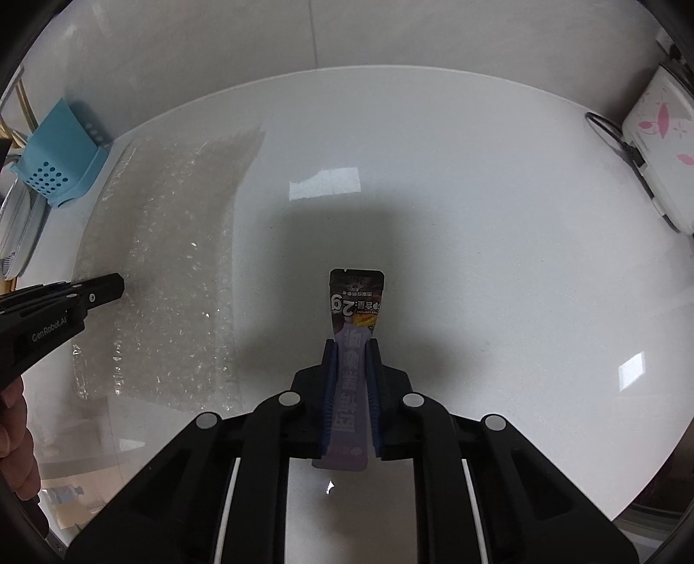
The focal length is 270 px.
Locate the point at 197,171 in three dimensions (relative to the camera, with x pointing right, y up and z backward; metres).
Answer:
(-0.137, 0.098, -0.192)

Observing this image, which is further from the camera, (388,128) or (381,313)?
(388,128)

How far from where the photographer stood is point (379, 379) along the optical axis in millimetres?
85

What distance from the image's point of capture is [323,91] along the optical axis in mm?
222

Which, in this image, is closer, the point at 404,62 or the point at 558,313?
the point at 558,313

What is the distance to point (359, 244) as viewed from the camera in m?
0.17

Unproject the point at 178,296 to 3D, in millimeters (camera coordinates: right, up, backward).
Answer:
(-121, -9, -156)

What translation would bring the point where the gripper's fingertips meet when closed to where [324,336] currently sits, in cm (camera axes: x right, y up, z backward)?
(-1.7, 0.7, -1.6)

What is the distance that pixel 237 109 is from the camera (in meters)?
0.22

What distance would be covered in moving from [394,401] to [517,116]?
12.30 inches

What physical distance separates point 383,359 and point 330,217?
9.5 centimetres

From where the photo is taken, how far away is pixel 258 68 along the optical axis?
8.69 inches

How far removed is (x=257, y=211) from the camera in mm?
175

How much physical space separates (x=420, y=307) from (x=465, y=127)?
0.18 m

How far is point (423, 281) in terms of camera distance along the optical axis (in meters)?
0.16

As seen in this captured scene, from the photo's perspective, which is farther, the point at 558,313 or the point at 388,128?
the point at 388,128

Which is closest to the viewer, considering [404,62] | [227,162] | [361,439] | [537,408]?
[361,439]

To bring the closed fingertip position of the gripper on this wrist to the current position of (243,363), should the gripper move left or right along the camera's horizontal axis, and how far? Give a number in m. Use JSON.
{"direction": "left", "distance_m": 0.065}

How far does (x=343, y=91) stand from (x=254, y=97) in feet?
0.32

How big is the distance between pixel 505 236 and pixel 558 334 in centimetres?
8.0

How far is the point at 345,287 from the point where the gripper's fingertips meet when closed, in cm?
3.5

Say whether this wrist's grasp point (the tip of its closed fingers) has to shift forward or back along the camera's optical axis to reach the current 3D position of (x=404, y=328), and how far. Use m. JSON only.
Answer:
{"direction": "forward", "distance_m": 0.019}

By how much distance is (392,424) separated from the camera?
66mm

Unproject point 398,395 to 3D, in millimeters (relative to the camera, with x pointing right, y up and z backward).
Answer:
(14, -35, -79)

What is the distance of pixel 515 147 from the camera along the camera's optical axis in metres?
0.20

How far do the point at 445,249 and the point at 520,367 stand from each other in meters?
0.09

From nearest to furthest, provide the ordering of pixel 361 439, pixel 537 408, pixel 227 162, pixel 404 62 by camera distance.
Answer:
pixel 361 439 → pixel 537 408 → pixel 227 162 → pixel 404 62
